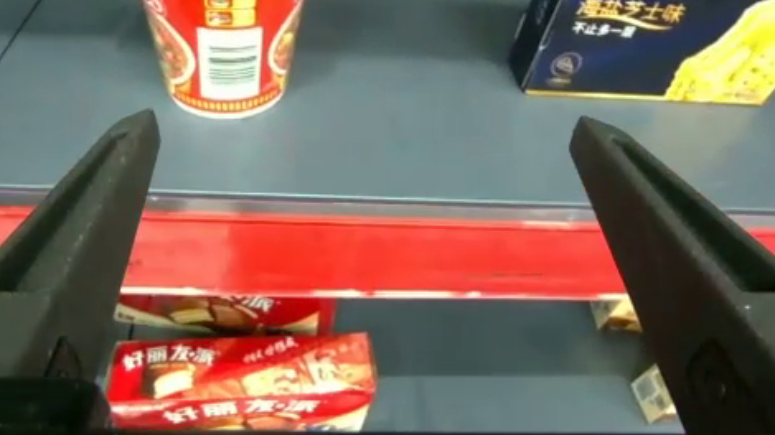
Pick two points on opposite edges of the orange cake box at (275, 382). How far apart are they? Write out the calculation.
Actual size ≈ 23.1 cm
Endpoints: (109, 382), (375, 382)
Size in the image = 375 − 109 = 266 px
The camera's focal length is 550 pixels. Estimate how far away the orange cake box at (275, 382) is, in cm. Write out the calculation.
Distance from the camera = focal length × actual size ÷ size in the image = 550 × 23.1 ÷ 266 = 47.8 cm
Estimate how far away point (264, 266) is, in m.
0.248
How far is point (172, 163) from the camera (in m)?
0.256
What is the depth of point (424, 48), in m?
0.353
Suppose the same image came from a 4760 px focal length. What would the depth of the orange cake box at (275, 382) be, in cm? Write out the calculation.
Distance from the camera = focal length × actual size ÷ size in the image = 4760 × 23.1 ÷ 266 = 413.4 cm
